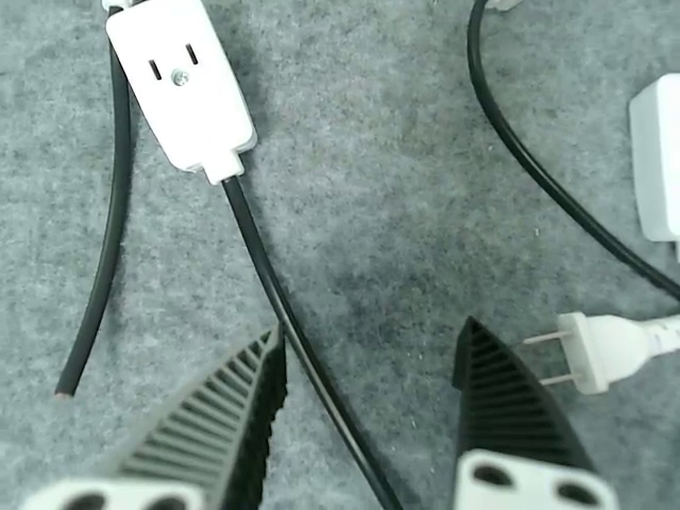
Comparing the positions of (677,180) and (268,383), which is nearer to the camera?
(268,383)

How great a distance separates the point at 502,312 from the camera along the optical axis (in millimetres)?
155

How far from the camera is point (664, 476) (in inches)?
5.80

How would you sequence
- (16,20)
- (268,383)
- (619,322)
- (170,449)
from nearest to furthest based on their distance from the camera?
1. (170,449)
2. (268,383)
3. (619,322)
4. (16,20)

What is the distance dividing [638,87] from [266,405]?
6.29 inches

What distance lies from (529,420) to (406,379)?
0.237 feet

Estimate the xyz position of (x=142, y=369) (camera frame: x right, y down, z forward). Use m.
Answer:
(-0.064, 0.037, 0.157)

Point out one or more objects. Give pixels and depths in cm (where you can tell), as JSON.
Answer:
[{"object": "loose white two-prong plug", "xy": [600, 352], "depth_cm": 14.1}, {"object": "black cord", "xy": [278, 304]}, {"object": "white outlet socket", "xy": [183, 88], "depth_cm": 14.6}]

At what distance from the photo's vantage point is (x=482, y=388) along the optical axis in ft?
0.303

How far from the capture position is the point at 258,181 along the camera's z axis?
0.164 m

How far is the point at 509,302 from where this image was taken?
6.13 inches

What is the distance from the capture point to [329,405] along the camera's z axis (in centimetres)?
14.9

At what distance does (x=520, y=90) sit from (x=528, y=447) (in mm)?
128

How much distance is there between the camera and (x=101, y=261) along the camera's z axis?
0.158 metres

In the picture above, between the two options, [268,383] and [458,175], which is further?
[458,175]

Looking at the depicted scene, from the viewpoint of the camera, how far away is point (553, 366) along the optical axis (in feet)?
0.501

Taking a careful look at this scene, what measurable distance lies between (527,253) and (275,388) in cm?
9.5

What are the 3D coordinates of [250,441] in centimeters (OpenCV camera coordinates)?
(-1.6, 3.4, 8.8)
